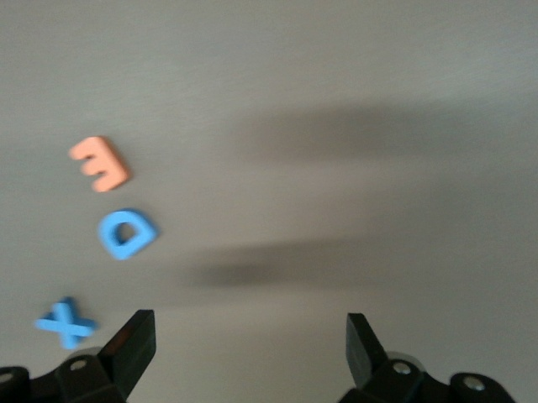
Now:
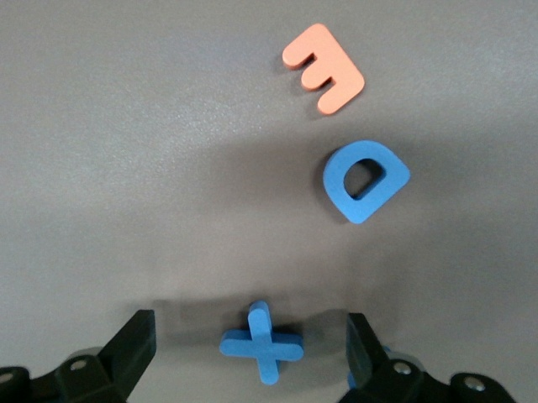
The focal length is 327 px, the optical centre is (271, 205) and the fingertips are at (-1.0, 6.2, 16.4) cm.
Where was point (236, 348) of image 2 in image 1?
[45, 324]
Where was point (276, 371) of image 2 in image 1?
[73, 341]
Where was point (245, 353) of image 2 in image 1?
[51, 328]
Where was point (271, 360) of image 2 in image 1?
[70, 334]
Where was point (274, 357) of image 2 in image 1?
[72, 333]
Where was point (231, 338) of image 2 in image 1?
[42, 318]
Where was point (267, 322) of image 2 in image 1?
[66, 312]
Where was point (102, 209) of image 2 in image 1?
out of view
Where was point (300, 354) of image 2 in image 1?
[91, 332]
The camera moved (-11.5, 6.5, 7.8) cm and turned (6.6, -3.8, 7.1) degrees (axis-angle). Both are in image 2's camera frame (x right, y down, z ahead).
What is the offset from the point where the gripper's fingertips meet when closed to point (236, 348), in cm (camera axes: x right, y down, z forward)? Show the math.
Match in image 1: (45, 324)
Lens distortion: small
Corrected for the turn = (45, 324) rotated by (-6.6, 3.8, -7.1) degrees = (83, 389)
Parallax in x = 83 - 236 = -153 px
Pixels from centre = 83 - 271 = -188 px
Depth = (focal length * move right - pixels from centre * move ahead) / parallax = (327 * (-11.5) - (-188) * 7.8) / (-153) = (-3760.5 - (-1466.4)) / (-153) = -2294.1 / (-153) = 15.0 cm
Right of the camera = (x - centre x) * depth / focal length = (236 - 271) * 15.0 / 327 = -1.6 cm
Down from the camera = (y - centre y) * depth / focal length = (348 - 205) * 15.0 / 327 = 6.6 cm
From the fingertips = (right, down, depth) - fingertips = (-1.6, 6.6, 15.0) - (-1.0, 6.2, 16.4) = (-0.6, 0.4, -1.4) cm
Between the fingers? yes
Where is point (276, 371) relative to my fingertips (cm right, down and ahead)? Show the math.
Match in image 1: (73, 341)
Lens distortion: small
Corrected for the turn = (73, 341) rotated by (-6.6, 3.8, -7.1) degrees = (111, 405)
Parallax in x = 111 - 276 = -165 px
Pixels from centre = 111 - 271 = -160 px
Depth = (focal length * move right - pixels from centre * move ahead) / parallax = (327 * (-11.5) - (-160) * 7.8) / (-165) = (-3760.5 - (-1248)) / (-165) = -2512.5 / (-165) = 15.2 cm
Right of the camera = (x - centre x) * depth / focal length = (276 - 271) * 15.2 / 327 = 0.2 cm
Down from the camera = (y - centre y) * depth / focal length = (371 - 205) * 15.2 / 327 = 7.7 cm
From the fingertips = (right, down, depth) - fingertips = (0.2, 7.7, 15.2) - (-1.0, 6.2, 16.4) = (1.2, 1.5, -1.2) cm
Between the fingers? maybe
